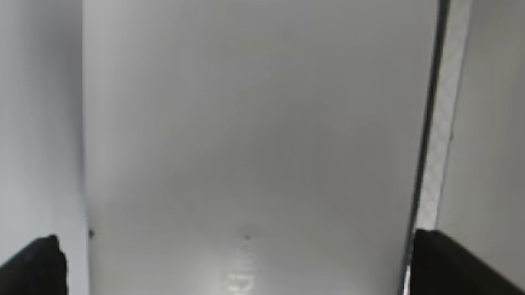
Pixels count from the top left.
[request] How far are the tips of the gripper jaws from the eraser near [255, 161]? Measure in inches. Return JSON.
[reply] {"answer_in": 1.0}
